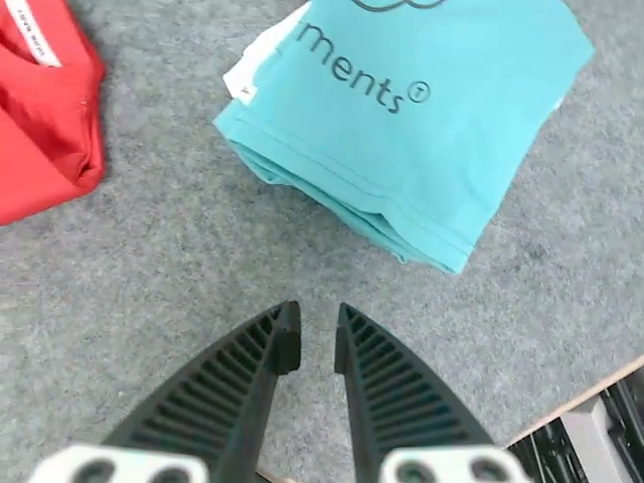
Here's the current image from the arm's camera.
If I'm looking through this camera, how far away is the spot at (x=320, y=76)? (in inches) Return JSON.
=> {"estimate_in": 9.1}
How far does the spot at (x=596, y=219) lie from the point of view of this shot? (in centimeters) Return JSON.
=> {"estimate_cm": 32.9}
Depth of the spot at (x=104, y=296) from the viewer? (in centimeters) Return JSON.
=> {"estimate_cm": 25.6}
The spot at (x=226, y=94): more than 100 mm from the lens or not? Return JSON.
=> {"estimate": true}
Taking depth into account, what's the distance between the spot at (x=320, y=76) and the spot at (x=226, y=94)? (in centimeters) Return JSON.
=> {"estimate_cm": 7.9}
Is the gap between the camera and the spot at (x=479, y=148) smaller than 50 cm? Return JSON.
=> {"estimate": true}
